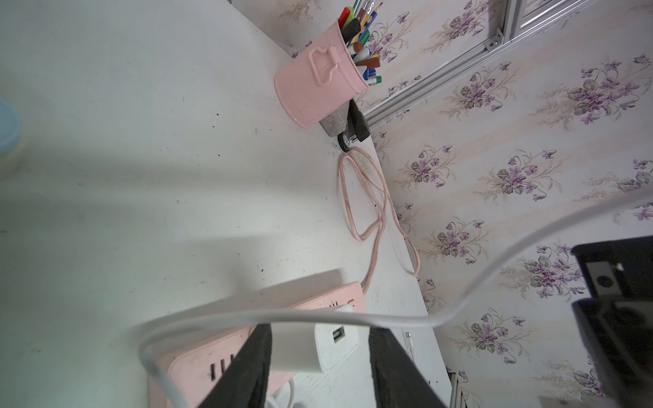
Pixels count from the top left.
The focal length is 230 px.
Give me the range from the camera to the spot at (142,278). Report lengths in centimeters. -> 14.1 centimetres
please estimate depth for the spot at (400,195)
Report lengths in centimeters. -> 72.7 centimetres
If I'm looking through this camera, how far away is the spot at (126,312)? Report lengths in centimeters. -> 13.0 centimetres
Work out how far the spot at (333,103) is from the spot at (229,80). Report lengths in centimeters. -> 14.2 centimetres
how far away is the spot at (229,80) from the camera in this shot
Report lengths in centimeters. -> 26.3 centimetres
From the camera's point of view, which is nearer: the spot at (333,103) or the spot at (50,274)? -> the spot at (50,274)
The spot at (126,312) to the spot at (142,278), how far? Report lengths in centimeters. -> 1.8 centimetres
